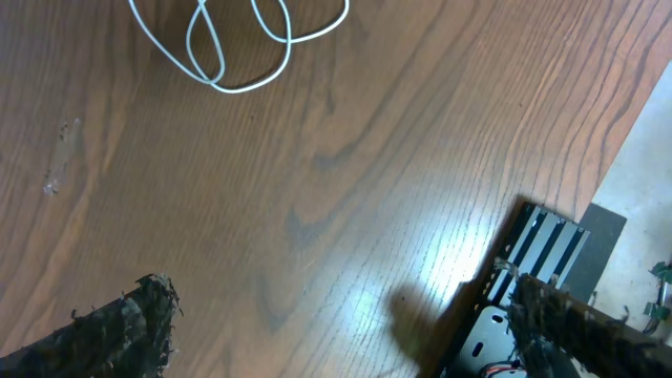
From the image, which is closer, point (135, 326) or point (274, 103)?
point (135, 326)

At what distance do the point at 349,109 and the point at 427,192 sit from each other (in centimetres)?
11.2

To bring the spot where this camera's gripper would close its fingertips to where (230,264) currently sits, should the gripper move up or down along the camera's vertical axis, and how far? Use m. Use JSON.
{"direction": "down", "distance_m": 0.043}

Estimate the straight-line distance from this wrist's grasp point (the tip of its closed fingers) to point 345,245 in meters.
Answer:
0.25

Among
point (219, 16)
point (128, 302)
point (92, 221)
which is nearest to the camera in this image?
point (128, 302)

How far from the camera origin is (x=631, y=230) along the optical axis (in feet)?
2.95

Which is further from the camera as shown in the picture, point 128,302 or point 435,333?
point 435,333

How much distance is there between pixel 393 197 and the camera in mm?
338

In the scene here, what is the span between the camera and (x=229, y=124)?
0.33 meters

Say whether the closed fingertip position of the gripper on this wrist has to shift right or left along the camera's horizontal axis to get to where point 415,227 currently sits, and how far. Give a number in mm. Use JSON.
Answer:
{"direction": "right", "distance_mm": 83}

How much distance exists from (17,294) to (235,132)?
28.5cm

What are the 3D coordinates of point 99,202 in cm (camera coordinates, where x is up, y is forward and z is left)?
(-1.5, 33.9, 23.4)

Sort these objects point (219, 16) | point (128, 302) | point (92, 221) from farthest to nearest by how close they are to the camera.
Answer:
point (92, 221) → point (219, 16) → point (128, 302)

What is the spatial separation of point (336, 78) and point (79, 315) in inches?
14.15

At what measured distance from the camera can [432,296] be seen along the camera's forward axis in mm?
349

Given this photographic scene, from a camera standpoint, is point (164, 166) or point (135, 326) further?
point (164, 166)

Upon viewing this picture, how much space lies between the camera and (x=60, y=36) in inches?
12.66

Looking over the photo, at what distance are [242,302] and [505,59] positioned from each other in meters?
0.35

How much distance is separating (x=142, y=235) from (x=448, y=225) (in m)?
0.31

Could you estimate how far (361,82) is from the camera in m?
0.33

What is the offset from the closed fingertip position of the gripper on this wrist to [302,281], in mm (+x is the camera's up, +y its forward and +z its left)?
(-61, 252, 30)

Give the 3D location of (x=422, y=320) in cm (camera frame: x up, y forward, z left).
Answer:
(-13.8, 35.1, -9.3)

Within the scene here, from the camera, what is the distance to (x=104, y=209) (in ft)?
1.11

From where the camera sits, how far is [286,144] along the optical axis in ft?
1.09

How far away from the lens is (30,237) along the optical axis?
34.3 cm

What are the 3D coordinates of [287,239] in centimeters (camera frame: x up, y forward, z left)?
(-5.2, 34.2, 4.6)

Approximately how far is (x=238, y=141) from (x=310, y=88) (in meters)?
0.09
